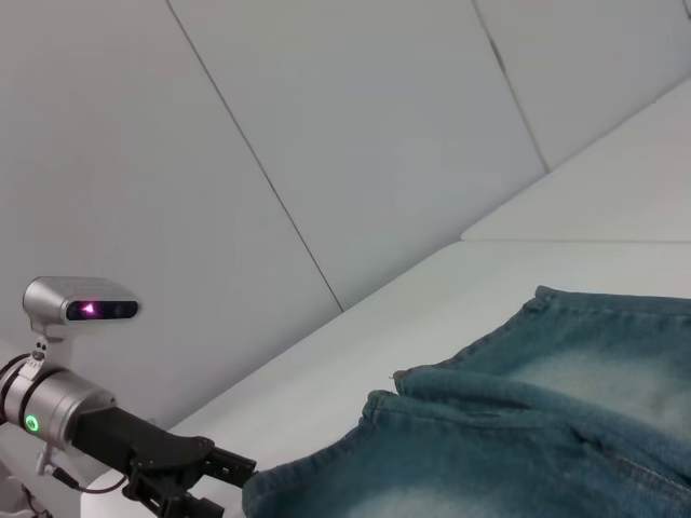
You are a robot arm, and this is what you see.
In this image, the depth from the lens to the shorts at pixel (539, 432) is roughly 15.9 in.
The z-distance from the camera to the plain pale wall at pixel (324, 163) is 35.7 in.
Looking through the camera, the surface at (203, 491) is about 24.6 in away.
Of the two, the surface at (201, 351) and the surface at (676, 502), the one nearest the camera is the surface at (676, 502).
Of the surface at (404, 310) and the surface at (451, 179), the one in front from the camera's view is the surface at (404, 310).
